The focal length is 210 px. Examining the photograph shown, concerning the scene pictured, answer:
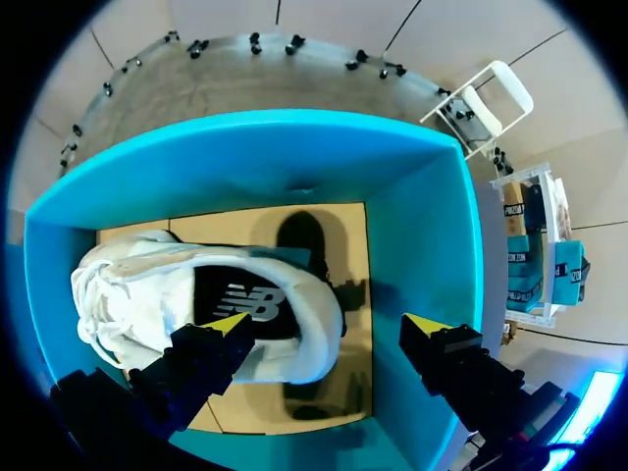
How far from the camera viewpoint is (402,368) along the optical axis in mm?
150

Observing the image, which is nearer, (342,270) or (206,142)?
(206,142)

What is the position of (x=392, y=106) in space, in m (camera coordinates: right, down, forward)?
(0.456, -0.944, 1.170)

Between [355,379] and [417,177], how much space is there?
8.73 inches

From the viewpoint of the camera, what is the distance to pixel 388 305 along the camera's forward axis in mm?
177

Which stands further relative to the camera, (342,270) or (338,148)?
(342,270)

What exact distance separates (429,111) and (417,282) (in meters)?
1.72

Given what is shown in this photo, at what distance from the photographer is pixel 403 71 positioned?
1178 millimetres

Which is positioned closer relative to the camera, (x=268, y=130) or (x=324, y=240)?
(x=268, y=130)

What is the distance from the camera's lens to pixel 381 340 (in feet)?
0.63

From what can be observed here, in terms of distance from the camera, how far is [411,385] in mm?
134

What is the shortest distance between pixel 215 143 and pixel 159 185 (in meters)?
0.06

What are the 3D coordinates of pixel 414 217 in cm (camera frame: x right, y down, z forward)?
(6.0, -1.7, 13.3)

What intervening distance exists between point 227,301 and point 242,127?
128mm

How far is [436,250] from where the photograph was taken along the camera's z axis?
11.4cm

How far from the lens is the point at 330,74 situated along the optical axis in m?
1.08

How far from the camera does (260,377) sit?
0.336ft

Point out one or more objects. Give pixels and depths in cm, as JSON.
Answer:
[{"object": "dark insole", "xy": [246, 299], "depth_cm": 14.4}]
